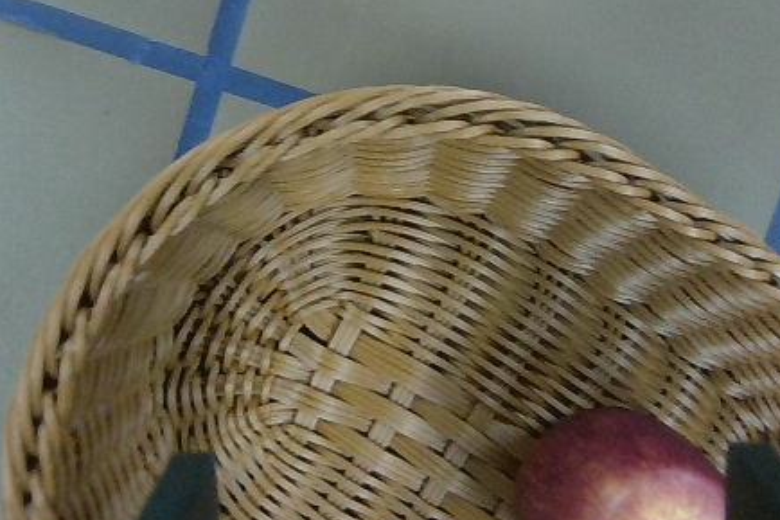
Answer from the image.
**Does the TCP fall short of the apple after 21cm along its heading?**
No

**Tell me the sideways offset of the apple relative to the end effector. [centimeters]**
5.8cm right

